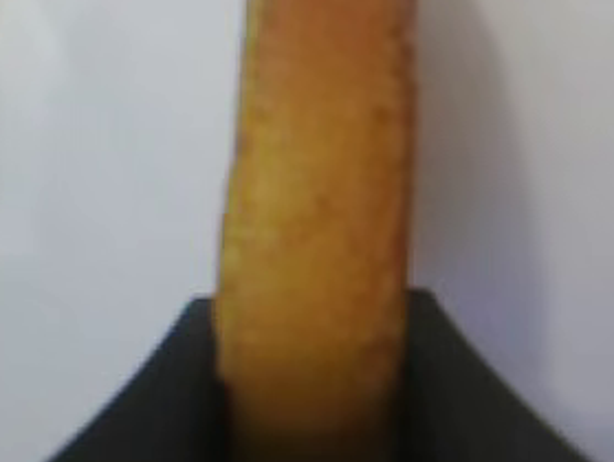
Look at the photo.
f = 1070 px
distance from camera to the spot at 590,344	18 cm.
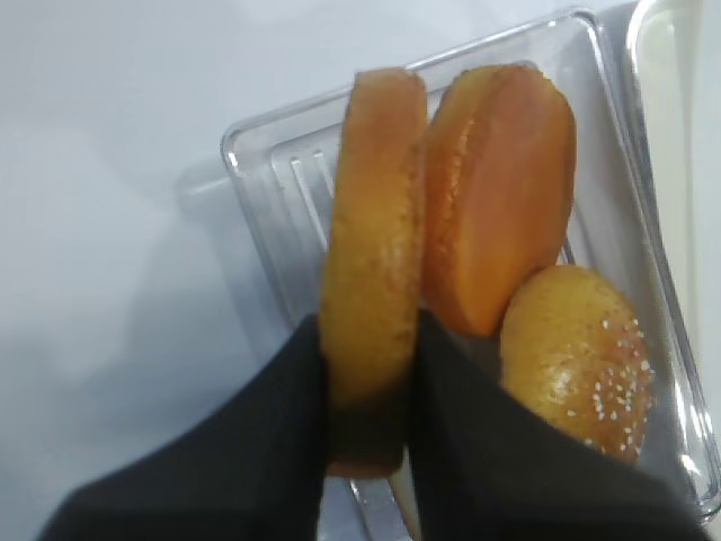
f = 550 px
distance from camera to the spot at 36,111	24 cm.
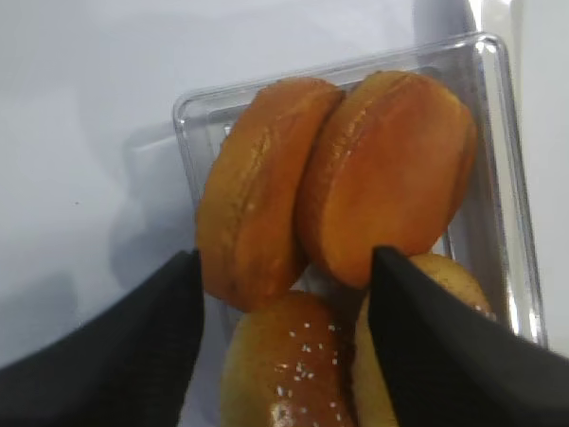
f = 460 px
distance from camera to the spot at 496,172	22 cm.
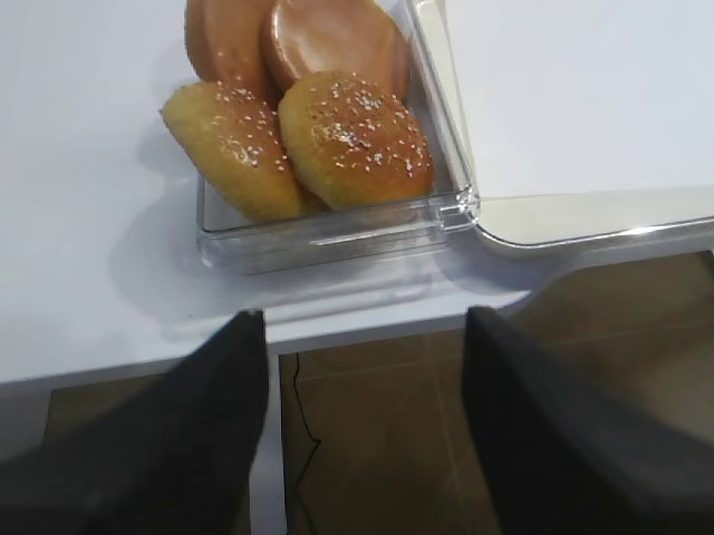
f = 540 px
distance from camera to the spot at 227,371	9 cm.
